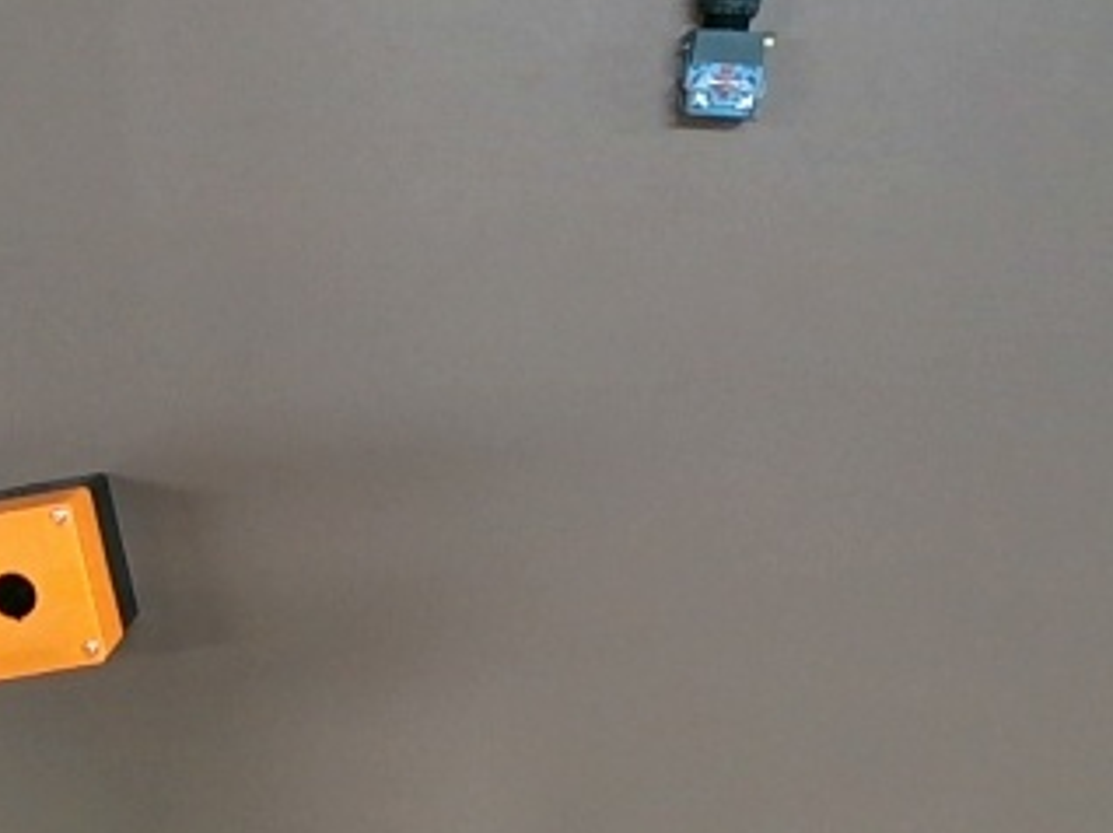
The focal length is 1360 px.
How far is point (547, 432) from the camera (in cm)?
66.8
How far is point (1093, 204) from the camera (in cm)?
64.7
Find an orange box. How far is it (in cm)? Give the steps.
Location: (22, 561)
Edges: (10, 492), (50, 670)
Apparent size = sqrt((50 - 10)^2 + (670 - 492)^2) = 182 px
Real size ≈ 8.4 cm
Distance = focal length * real size / apparent size = 1360 * 8.4 / 182 = 62.8 cm
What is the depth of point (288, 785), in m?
0.700
